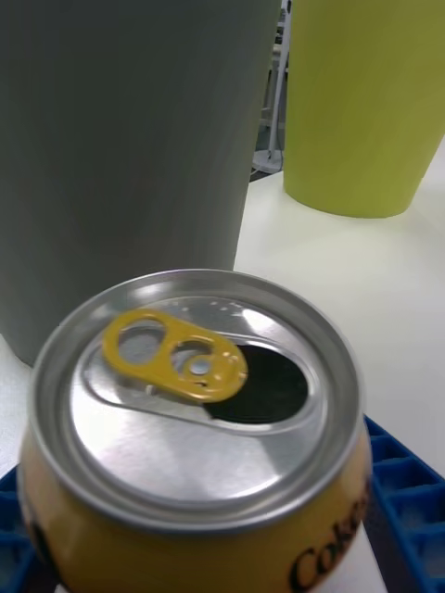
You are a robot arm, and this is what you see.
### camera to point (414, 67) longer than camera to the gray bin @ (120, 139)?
Yes

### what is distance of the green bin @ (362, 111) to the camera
Roughly 33.5 centimetres

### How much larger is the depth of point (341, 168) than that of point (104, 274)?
Roughly 21.7 centimetres

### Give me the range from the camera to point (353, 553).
Roughly 15.1 centimetres

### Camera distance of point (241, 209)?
Roughly 19.9 centimetres

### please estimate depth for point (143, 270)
Roughly 16.6 centimetres

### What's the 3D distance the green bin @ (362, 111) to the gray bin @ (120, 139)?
Roughly 29.3 centimetres

